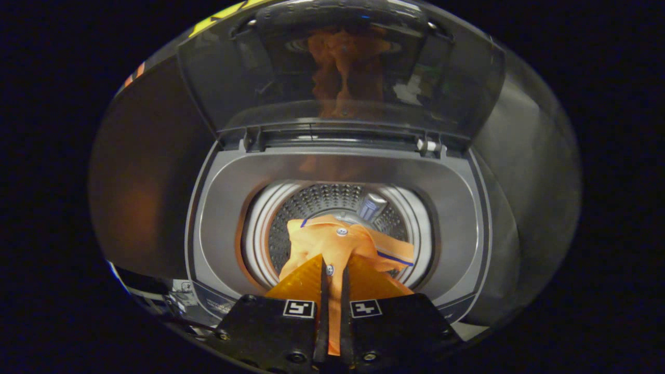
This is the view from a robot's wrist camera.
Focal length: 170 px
Q: distance camera the washing machine seen at (x=228, y=217)
Give it in centimetres. Roughly is fine.
A: 19 cm
Q: distance camera the spot at pixel (x=204, y=179)
Give it in centimetres. Roughly is fine.
A: 17 cm
Q: distance camera the spot at pixel (x=212, y=230)
Give it in centimetres. Roughly is fine.
A: 16 cm
Q: distance camera the spot at pixel (x=416, y=211)
Give it in centimetres. Roughly is fine.
A: 21 cm
Q: distance camera the spot at pixel (x=218, y=206)
Give it in centimetres. Roughly is fine.
A: 18 cm
Q: distance camera the spot at pixel (x=282, y=118)
Give it in centimetres. Roughly is fine.
A: 17 cm
Q: What distance is there between the washing machine seen at (x=228, y=217) and the spot at pixel (x=204, y=179) in centimetres? Roughly is fine.
A: 7 cm
Q: Quick check: how far is the spot at pixel (x=416, y=211) from the spot at pixel (x=212, y=230) in centimetres? Roughly is fine.
A: 28 cm
